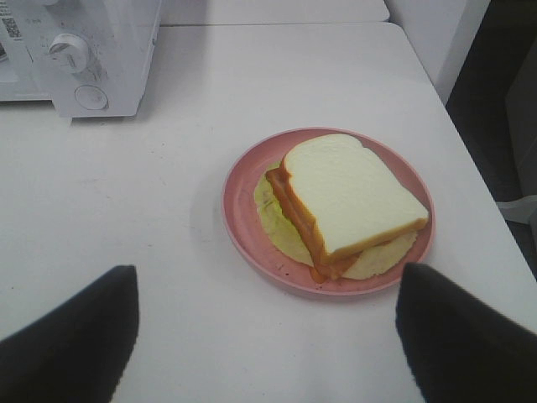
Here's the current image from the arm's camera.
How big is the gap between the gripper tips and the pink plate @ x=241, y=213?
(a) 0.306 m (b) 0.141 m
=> a
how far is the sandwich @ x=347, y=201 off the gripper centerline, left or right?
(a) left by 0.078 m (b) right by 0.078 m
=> b
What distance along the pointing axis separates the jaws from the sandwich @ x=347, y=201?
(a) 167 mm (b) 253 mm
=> b
